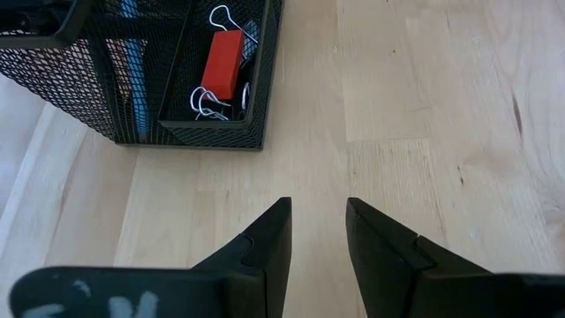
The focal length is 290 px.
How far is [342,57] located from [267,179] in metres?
0.102

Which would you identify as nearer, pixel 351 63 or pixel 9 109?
pixel 351 63

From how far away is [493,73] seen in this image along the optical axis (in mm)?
177

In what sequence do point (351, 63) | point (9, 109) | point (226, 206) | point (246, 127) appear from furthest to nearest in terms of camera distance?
1. point (9, 109)
2. point (351, 63)
3. point (226, 206)
4. point (246, 127)

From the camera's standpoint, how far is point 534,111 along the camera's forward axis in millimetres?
164

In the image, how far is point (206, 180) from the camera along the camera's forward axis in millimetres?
180

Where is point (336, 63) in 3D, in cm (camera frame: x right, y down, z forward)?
(3.6, -6.9, 19.9)

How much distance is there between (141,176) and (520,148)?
0.750ft

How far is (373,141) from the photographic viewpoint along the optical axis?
0.172m

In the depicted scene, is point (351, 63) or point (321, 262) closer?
point (321, 262)

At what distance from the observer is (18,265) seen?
6.89 inches

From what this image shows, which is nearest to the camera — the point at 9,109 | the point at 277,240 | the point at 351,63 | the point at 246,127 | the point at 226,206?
the point at 277,240

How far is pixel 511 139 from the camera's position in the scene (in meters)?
0.160

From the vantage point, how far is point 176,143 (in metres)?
0.185

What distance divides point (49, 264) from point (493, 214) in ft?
0.841

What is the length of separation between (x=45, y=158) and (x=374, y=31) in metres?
0.254

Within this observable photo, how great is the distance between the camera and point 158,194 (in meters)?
0.181

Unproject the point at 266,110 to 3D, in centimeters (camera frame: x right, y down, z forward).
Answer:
(-1.2, -3.3, 18.4)

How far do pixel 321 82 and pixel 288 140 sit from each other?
49 mm

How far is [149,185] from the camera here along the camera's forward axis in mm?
184

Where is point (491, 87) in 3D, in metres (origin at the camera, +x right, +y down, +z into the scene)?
(0.127, -0.046, 0.174)

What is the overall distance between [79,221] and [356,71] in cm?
20.6

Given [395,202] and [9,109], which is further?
[9,109]
